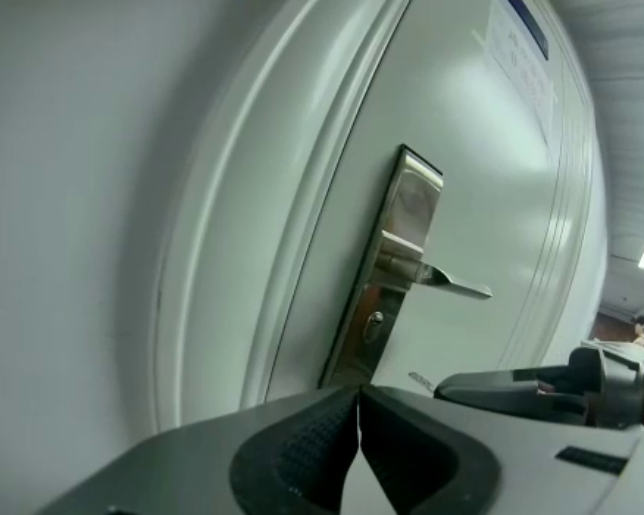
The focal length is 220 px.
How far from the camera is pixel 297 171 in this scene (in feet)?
0.61

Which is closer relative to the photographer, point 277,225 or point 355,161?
point 277,225

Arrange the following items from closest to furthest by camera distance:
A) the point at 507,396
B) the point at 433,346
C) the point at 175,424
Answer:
the point at 507,396 → the point at 175,424 → the point at 433,346

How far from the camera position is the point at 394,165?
225mm

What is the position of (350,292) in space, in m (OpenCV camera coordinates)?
(0.030, 0.037, 0.232)

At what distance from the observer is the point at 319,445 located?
0.06 m

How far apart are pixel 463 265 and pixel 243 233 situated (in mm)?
302

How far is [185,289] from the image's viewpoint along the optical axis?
155mm

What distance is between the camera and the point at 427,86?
222 millimetres

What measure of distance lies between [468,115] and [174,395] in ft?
1.57

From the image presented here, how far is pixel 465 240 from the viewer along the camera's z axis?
0.29 meters

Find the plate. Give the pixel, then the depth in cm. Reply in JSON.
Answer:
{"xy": [393, 265], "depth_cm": 22.4}

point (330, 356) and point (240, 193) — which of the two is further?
point (330, 356)

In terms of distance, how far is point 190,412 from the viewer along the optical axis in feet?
0.56

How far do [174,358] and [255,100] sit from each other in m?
0.21

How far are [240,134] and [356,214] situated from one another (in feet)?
0.41

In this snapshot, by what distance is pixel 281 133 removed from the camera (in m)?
0.17

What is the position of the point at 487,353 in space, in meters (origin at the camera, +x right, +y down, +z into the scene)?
(0.365, 0.212, 0.382)
